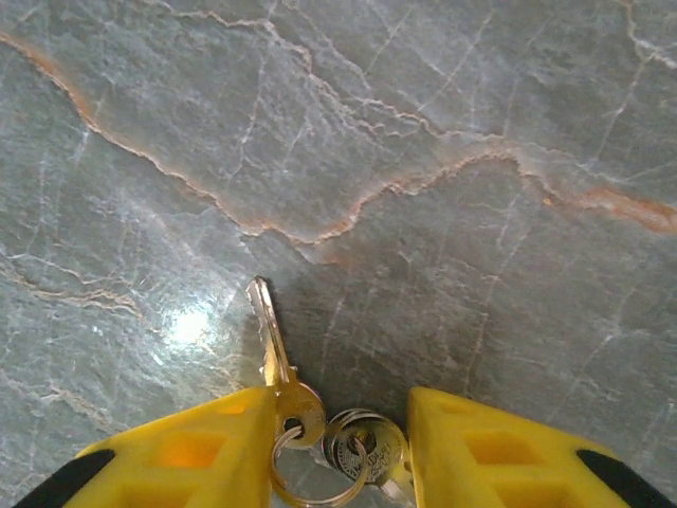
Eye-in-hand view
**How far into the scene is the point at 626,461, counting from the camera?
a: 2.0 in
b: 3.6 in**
b

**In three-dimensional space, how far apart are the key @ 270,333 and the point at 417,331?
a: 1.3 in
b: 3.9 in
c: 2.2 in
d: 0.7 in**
a

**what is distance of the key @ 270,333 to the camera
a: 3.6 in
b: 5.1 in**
a

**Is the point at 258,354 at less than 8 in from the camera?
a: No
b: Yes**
b

